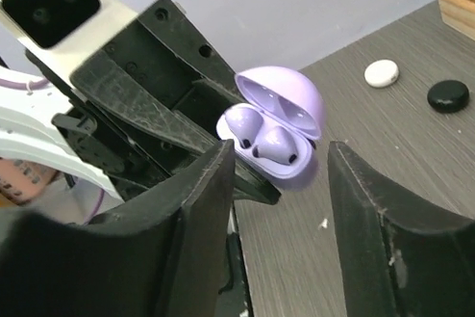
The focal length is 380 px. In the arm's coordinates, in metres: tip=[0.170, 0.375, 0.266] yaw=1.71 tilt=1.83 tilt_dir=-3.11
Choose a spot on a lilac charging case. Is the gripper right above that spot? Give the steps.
Lilac charging case: at (286, 98)
Going straight down, the gripper lands at: (280, 148)
Error right in the image ≈ 0.008 m
Error up in the image ≈ 0.009 m
Image right, in the arm's axes = (cos(yaw), sin(yaw)) = (cos(1.71), sin(1.71)) = (-0.139, 0.990)
Image up, in the arm's axes = (-sin(yaw), cos(yaw)) = (-0.990, -0.139)
Move = error right × image right + error up × image up = 0.008 × (-0.139, 0.990) + 0.009 × (-0.990, -0.139) = (-0.010, 0.007) m
Goal = tip + move = (0.170, 0.375) + (-0.010, 0.007) = (0.160, 0.382) m
Distance to move = √((-0.010)² + 0.007²) = 0.012 m
Lined up (within 0.02 m)? 0.012 < 0.02, so yes
